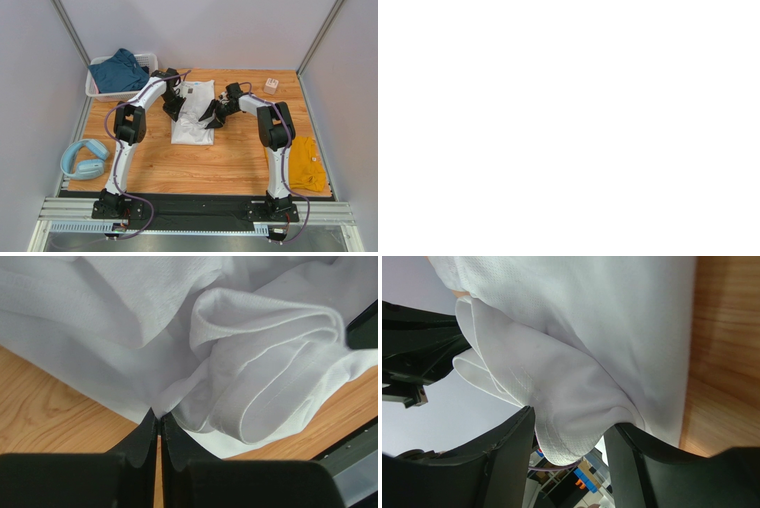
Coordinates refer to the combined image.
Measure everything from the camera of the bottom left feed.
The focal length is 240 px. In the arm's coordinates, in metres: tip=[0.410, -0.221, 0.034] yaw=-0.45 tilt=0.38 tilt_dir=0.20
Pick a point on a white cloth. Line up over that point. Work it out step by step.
White cloth: pixel (143, 300)
Where the gripper would land: (155, 399)
Error right in the picture ≈ -0.007 m
Error up in the picture ≈ 0.067 m
Picture right, in the arm's axes = (cos(yaw), sin(yaw)) = (cos(-0.45), sin(-0.45)) = (0.900, -0.435)
Picture up, in the arm's axes = (-sin(yaw), cos(yaw)) = (0.435, 0.900)
Move = error right × picture right + error up × picture up = -0.007 × (0.900, -0.435) + 0.067 × (0.435, 0.900) = (0.023, 0.063) m
Target = tip + move = (0.410, -0.221) + (0.023, 0.063) = (0.433, -0.158) m
Distance to move = √(0.023² + 0.063²) = 0.067 m
Lined up to begin with (within 0.02 m)? 0.067 ≥ 0.02, so no
